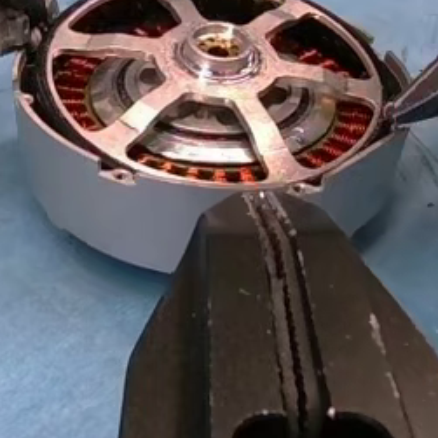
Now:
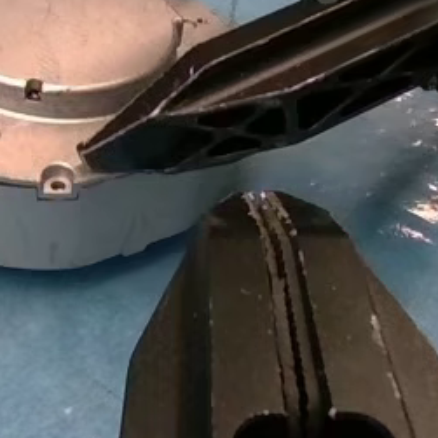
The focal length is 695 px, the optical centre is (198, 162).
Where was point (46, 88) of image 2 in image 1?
moved
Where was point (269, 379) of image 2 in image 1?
on the gripper
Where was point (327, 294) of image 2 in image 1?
on the gripper
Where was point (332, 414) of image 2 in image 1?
on the gripper
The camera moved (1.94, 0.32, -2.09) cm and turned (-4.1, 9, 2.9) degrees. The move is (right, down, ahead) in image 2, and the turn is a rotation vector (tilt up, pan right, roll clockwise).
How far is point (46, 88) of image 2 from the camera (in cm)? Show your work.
Same point in image 1: it moved, so can't triangulate
Depth ≈ 13.8 cm
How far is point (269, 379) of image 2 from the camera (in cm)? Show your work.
Same point in image 1: it moves with the camera, so can't triangulate
Depth ≈ 6.2 cm
